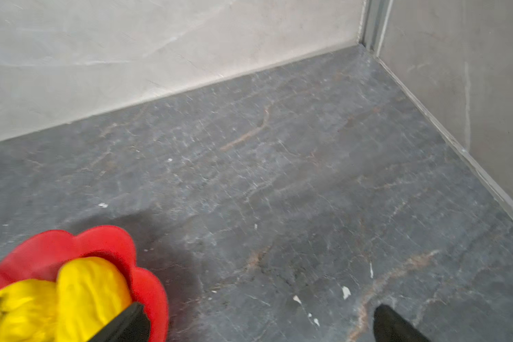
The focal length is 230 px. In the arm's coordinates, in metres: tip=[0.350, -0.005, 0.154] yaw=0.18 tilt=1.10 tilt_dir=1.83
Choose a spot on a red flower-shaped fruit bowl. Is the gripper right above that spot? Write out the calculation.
Red flower-shaped fruit bowl: pixel (37, 258)
Spot straight below the gripper: (287, 338)
Error right in the image ≈ -0.262 m
Error up in the image ≈ 0.070 m
Image right, in the arm's axes = (cos(yaw), sin(yaw)) = (cos(0.18), sin(0.18)) = (0.984, 0.179)
Image up, in the arm's axes = (-sin(yaw), cos(yaw)) = (-0.179, 0.984)
Move = error right · image right + error up · image up = -0.262 · (0.984, 0.179) + 0.070 · (-0.179, 0.984) = (-0.270, 0.022) m
Goal = tip + move = (0.350, -0.005) + (-0.270, 0.022) = (0.080, 0.017) m
Length of the move = √((-0.270)² + 0.022²) = 0.271 m
Lined up (within 0.02 m)? 0.271 ≥ 0.02, so no
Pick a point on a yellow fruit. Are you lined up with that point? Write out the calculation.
Yellow fruit: pixel (12, 326)
Spot straight below the gripper: (287, 338)
Error right in the image ≈ -0.224 m
Error up in the image ≈ 0.008 m
Image right, in the arm's axes = (cos(yaw), sin(yaw)) = (cos(0.18), sin(0.18)) = (0.984, 0.179)
Image up, in the arm's axes = (-sin(yaw), cos(yaw)) = (-0.179, 0.984)
Move = error right · image right + error up · image up = -0.224 · (0.984, 0.179) + 0.008 · (-0.179, 0.984) = (-0.222, -0.032) m
Goal = tip + move = (0.350, -0.005) + (-0.222, -0.032) = (0.128, -0.037) m
Length of the move = √((-0.222)² + (-0.032)²) = 0.224 m
Lined up (within 0.02 m)? 0.224 ≥ 0.02, so no
